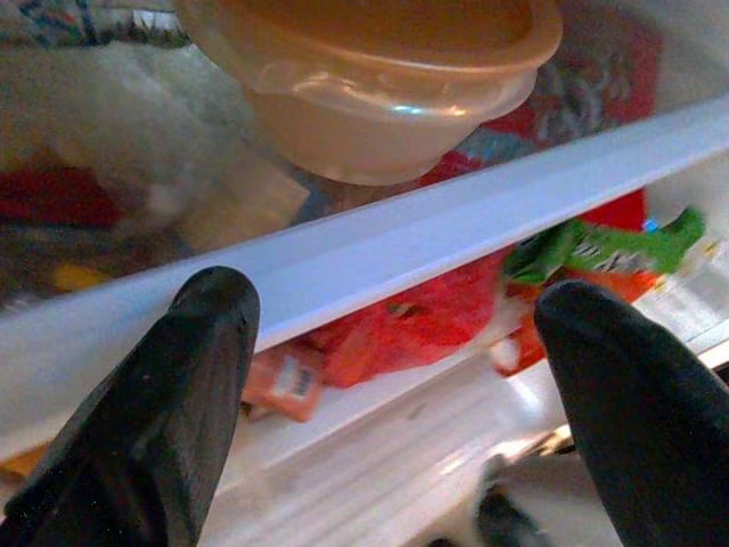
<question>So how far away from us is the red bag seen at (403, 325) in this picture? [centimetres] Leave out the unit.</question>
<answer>33.0</answer>
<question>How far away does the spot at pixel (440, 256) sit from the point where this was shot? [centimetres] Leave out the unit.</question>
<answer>14.9</answer>
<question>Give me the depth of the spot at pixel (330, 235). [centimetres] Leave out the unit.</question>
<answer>14.1</answer>
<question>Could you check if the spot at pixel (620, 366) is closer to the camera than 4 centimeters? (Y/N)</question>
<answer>N</answer>
